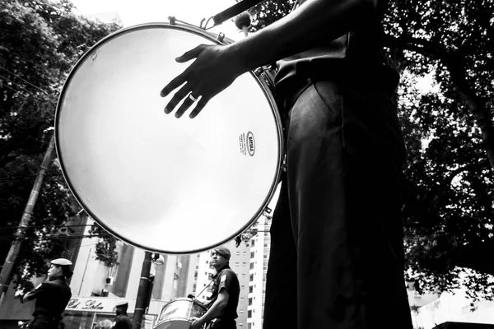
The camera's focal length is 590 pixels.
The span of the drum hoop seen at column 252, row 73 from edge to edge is 0.54 meters.
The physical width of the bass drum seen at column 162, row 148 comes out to 0.56 meters.
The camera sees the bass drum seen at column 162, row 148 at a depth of 1.40 meters.
